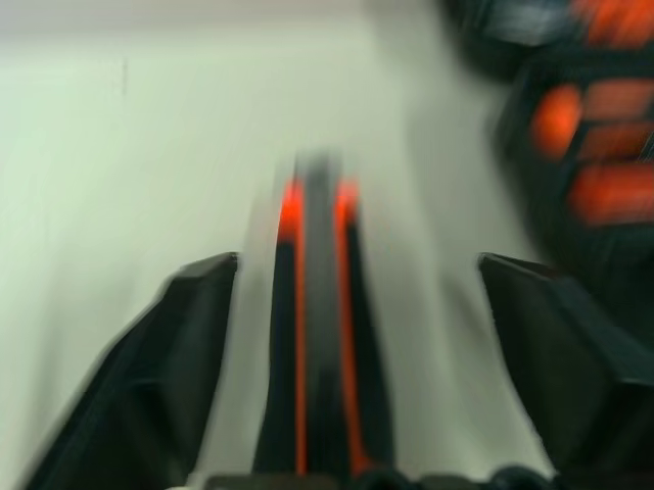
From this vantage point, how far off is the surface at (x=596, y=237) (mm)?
The depth is 110 millimeters.

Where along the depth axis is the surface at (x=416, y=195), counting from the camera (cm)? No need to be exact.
Its depth is about 14 centimeters.

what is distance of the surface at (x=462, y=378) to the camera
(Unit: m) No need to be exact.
I'd estimate 0.11 meters.

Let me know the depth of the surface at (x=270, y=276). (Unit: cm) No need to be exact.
The depth is 12 centimeters.

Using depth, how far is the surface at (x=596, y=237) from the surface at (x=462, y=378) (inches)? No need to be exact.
The distance is about 2 inches.

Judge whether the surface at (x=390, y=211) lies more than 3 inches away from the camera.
yes

